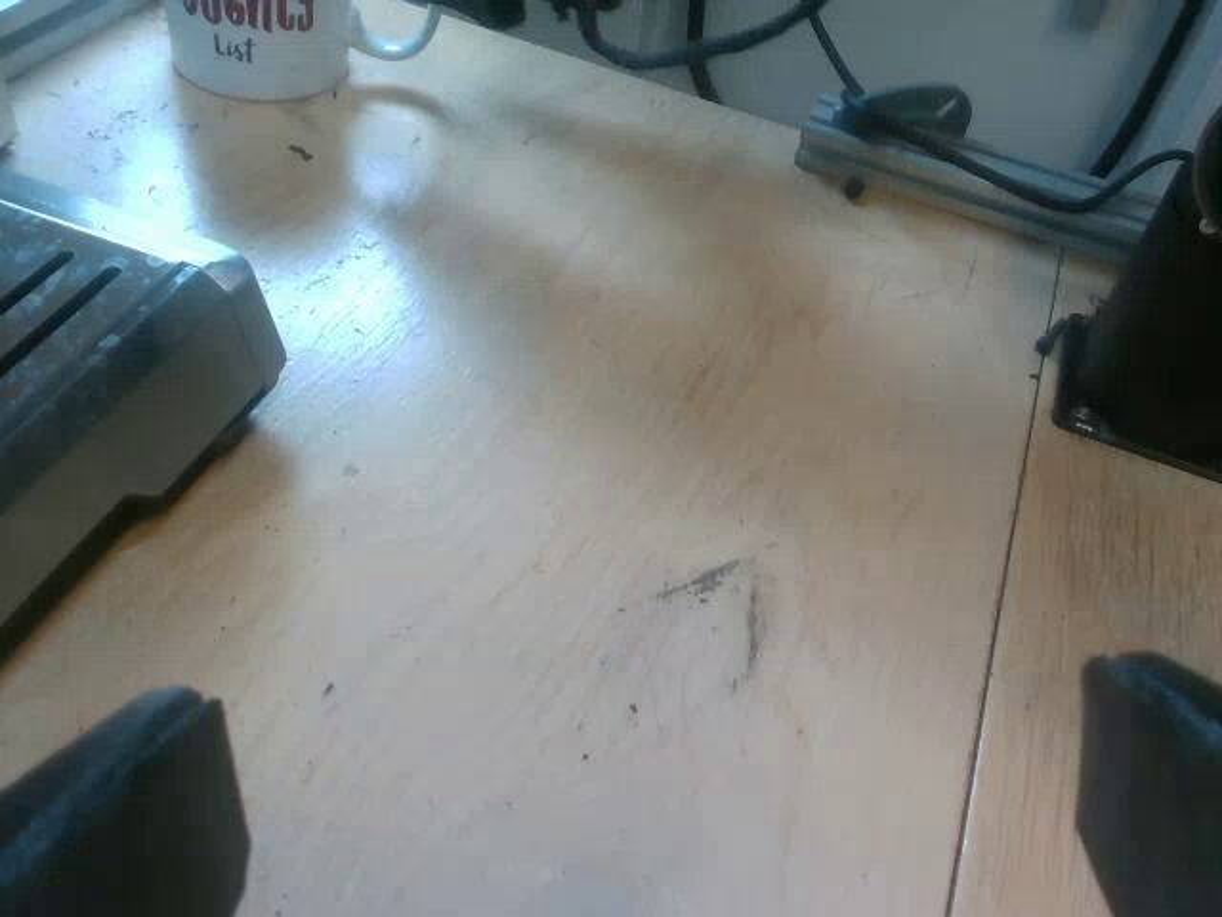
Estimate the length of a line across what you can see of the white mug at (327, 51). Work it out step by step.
True span ≈ 11.3 cm
Edges: (172, 51), (421, 51)
Span in the image = 421 - 172 = 249 px
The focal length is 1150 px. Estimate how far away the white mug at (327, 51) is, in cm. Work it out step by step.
Depth = focal length · true span / span in the image = 1150 · 11.3 / 249 = 52.2 cm
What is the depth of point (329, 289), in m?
0.441
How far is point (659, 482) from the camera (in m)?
0.396
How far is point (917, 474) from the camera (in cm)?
42.0
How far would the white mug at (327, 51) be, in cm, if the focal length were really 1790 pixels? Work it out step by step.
Depth = focal length · true span / span in the image = 1790 · 11.3 / 249 = 81.2 cm
